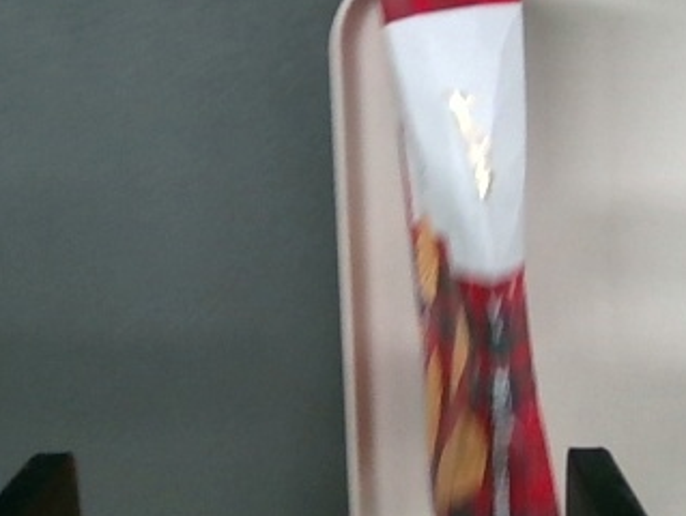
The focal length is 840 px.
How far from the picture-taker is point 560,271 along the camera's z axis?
330 mm

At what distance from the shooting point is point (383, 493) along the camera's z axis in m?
0.357

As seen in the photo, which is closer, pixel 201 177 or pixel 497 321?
pixel 497 321

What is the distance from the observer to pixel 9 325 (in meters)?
0.366

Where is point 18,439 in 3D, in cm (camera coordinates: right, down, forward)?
(-14.1, 7.8, 37.6)

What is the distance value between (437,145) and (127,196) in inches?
6.53

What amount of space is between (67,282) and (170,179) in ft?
0.210

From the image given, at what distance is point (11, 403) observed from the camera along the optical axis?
373mm

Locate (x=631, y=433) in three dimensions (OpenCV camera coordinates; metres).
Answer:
(0.117, 0.070, 0.339)

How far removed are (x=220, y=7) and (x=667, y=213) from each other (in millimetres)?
194

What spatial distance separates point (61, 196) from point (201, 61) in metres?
0.083

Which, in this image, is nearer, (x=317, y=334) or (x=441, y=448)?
(x=441, y=448)

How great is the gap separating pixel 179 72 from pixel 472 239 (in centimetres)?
16.2

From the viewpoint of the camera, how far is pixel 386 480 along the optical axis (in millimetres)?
356

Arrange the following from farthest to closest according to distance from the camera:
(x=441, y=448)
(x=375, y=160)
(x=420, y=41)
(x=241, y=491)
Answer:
(x=241, y=491)
(x=375, y=160)
(x=441, y=448)
(x=420, y=41)

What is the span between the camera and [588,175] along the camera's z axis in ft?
1.052

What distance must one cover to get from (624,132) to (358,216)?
0.359 feet

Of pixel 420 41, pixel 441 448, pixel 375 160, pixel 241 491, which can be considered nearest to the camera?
pixel 420 41

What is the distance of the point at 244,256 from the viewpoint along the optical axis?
34.7 centimetres

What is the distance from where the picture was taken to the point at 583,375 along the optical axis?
1.103 feet

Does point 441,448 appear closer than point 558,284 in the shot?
Yes

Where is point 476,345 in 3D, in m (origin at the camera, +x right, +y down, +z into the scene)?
(0.038, 0.024, 0.236)

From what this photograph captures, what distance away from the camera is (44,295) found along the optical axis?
361 millimetres
